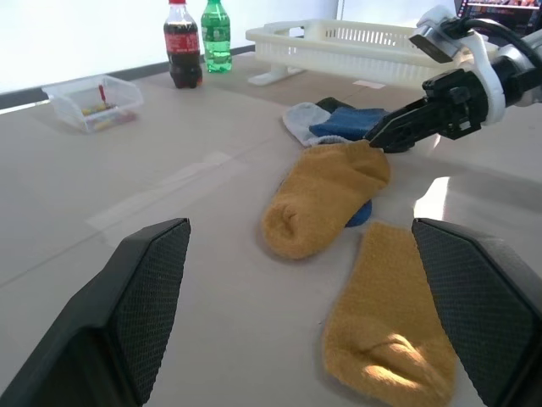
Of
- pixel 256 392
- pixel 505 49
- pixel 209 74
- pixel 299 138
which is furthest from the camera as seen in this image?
pixel 209 74

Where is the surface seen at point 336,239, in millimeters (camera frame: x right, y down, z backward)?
(57, 29, -299)

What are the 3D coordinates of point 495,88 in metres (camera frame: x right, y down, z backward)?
(0.197, -0.105, -0.292)

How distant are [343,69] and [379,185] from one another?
0.245 m

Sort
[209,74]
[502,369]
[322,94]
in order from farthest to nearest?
1. [209,74]
2. [322,94]
3. [502,369]

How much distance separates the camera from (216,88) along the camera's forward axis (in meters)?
0.653

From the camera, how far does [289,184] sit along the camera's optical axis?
339 mm

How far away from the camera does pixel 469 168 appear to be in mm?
399

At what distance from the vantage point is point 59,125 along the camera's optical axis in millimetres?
501

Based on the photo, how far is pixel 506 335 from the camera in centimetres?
6.4

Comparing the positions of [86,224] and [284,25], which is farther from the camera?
[284,25]

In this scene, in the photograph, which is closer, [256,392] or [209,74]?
[256,392]

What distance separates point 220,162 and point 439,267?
1.131 feet

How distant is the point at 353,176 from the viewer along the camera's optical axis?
335mm

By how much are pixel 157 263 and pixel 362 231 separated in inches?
10.04

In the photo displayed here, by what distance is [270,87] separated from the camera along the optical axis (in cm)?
65.7

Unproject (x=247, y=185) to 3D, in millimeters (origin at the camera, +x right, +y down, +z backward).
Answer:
(-26, -24, -370)

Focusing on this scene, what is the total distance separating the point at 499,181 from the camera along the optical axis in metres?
0.376

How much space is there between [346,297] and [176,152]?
29.3cm

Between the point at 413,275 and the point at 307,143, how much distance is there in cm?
23.3

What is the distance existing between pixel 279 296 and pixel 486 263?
0.187 meters

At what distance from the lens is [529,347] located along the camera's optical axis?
2.36 inches

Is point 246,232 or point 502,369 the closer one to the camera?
point 502,369
